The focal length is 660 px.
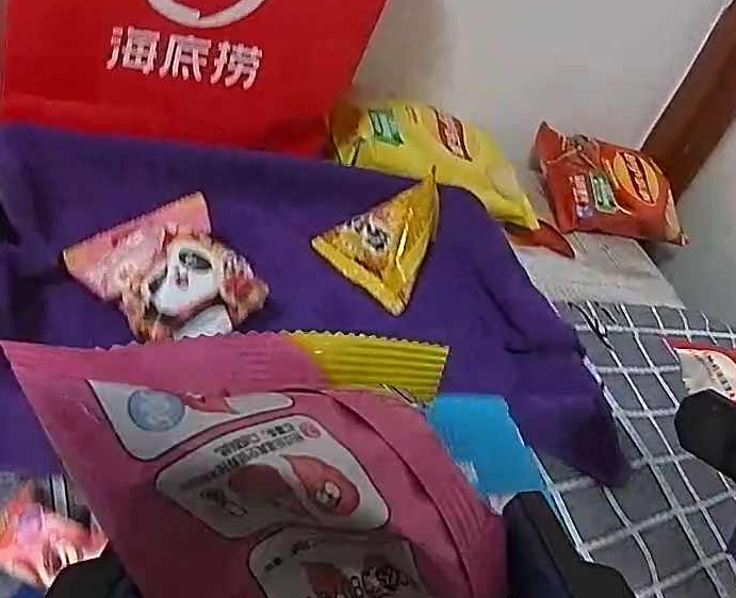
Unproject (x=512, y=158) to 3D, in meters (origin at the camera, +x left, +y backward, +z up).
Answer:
(-0.156, -0.682, 0.152)

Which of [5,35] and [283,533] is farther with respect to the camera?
[5,35]

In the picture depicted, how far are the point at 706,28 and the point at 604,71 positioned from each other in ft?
0.504

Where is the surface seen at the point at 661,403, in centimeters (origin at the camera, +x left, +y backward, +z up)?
(-22.0, -45.0, -7.5)

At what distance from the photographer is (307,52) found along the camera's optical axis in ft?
1.298

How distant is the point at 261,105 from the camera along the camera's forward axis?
0.412m

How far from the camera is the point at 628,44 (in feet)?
2.040

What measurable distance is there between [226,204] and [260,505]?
1.154 feet

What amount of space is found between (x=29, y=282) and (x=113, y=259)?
0.146ft

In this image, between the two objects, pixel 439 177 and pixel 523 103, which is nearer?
pixel 439 177

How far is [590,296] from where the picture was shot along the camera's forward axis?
0.520m

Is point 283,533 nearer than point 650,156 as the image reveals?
Yes

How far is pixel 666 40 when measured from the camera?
634 millimetres

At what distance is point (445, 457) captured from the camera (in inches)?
3.90

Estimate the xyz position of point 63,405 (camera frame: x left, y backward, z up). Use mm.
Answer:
(40, -78, -14)

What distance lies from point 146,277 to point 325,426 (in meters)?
0.225

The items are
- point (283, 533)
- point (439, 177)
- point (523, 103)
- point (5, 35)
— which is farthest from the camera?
point (523, 103)

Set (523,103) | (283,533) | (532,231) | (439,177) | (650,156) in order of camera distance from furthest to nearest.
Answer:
(650,156)
(523,103)
(532,231)
(439,177)
(283,533)

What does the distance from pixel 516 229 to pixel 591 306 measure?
0.106 meters

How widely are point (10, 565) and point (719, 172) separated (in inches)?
30.59

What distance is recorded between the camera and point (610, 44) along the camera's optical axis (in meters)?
0.614

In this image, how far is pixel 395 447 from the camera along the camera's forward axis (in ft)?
0.309

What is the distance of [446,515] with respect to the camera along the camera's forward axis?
9.2 centimetres
